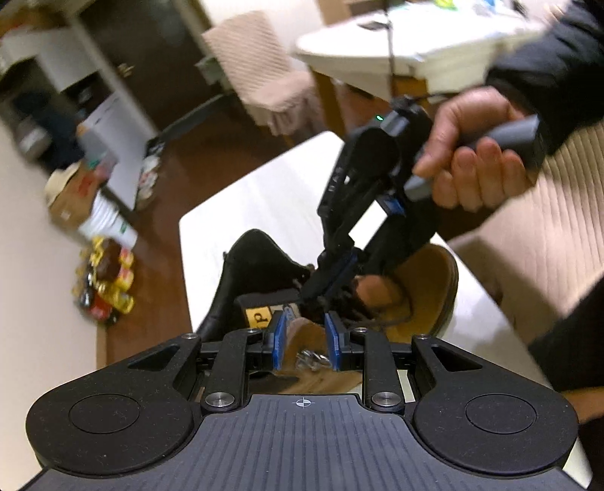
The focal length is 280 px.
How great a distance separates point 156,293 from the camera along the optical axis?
1.51m

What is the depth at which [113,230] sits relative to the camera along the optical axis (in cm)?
170.3

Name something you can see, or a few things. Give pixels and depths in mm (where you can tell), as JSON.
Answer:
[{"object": "quilted cushion", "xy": [547, 234]}, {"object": "padded chair", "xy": [264, 76], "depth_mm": 1530}, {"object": "white table", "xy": [264, 204], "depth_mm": 534}, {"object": "tan leather boot", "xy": [423, 295]}]

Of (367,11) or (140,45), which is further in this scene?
(140,45)

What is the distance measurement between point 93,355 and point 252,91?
6.260 feet

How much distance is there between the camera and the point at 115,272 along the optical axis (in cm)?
150.2

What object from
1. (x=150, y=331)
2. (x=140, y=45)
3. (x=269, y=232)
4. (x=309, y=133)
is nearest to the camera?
(x=269, y=232)

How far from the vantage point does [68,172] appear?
1369mm

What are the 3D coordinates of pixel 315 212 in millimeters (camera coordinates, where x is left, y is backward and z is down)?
(-19, -474, -60)

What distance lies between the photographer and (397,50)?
59.1 centimetres

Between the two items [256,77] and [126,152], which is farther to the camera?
[126,152]

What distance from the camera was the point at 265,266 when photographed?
231 mm

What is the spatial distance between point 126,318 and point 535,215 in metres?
2.03

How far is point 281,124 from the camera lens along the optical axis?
141.2cm

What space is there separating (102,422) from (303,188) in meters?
0.50

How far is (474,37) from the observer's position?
552mm

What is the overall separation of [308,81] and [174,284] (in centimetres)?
137.5

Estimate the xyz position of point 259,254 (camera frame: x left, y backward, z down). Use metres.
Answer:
(0.036, -0.225, 0.005)
